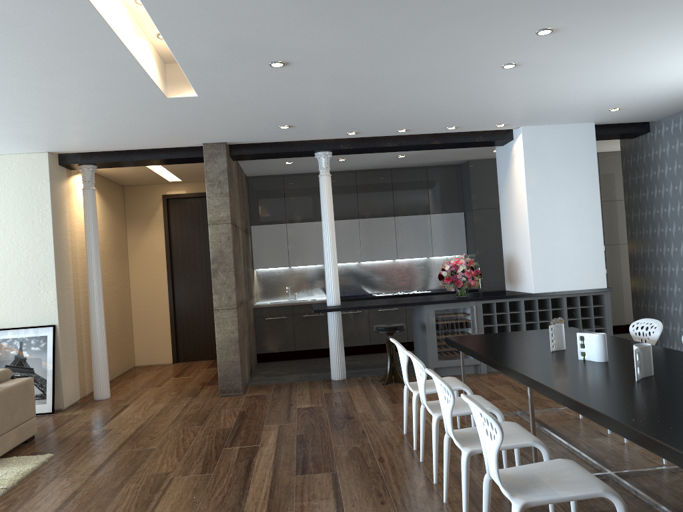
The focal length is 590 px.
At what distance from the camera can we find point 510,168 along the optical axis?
7.73 m

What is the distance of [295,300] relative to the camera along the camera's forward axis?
990 cm

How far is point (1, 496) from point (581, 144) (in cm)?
694

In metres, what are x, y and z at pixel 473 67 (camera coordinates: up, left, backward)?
(1.55, -1.08, -4.85)

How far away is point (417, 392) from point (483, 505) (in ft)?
5.78

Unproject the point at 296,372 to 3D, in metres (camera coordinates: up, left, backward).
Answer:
(-1.62, 0.63, -8.22)

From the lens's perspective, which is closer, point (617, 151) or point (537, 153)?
point (537, 153)

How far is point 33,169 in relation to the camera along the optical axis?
686 cm

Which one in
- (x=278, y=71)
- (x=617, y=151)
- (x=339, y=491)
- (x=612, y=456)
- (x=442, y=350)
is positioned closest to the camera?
(x=339, y=491)

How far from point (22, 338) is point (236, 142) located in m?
3.34

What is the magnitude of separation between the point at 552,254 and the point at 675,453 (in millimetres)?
5433

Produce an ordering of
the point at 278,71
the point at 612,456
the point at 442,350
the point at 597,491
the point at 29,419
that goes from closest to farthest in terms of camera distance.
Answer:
the point at 597,491, the point at 612,456, the point at 278,71, the point at 29,419, the point at 442,350

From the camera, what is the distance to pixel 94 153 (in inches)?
283

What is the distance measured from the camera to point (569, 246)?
7289mm

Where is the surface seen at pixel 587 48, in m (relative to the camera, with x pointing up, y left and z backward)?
(1.61, -1.90, -4.58)

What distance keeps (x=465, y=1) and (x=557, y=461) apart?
2649mm

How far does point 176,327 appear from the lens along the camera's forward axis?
9.90 m

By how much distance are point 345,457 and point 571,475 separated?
217 centimetres

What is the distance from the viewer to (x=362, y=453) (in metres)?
4.53

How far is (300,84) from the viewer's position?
4.99 metres

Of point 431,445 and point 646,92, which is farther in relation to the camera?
point 646,92

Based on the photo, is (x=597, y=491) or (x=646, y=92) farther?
(x=646, y=92)

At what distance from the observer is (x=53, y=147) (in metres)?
6.68
